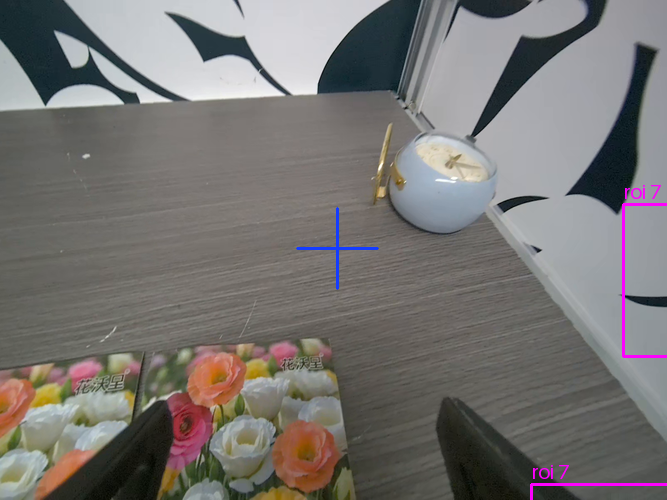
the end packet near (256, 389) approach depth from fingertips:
54 mm
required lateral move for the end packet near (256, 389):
left
